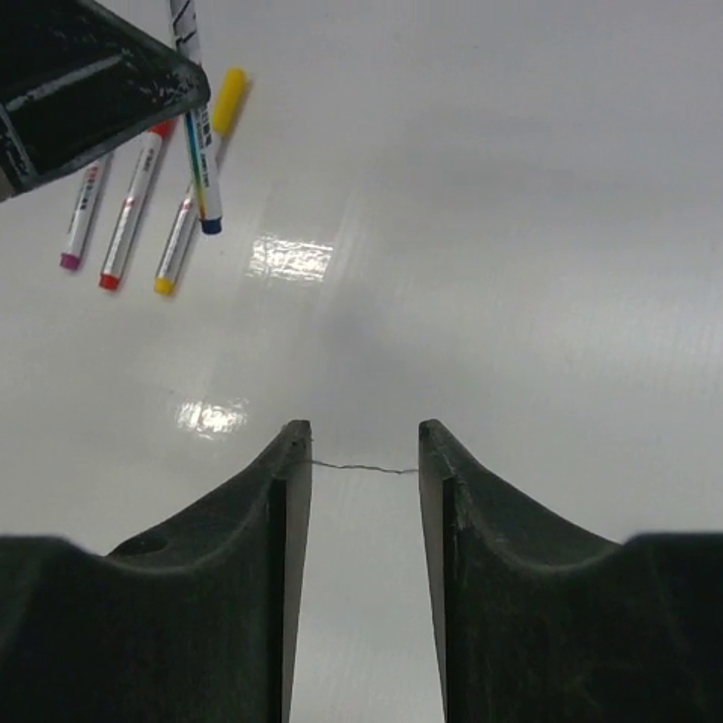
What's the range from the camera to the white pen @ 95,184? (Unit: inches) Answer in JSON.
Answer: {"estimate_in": 14.5}
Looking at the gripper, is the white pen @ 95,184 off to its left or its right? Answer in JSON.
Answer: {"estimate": "left"}
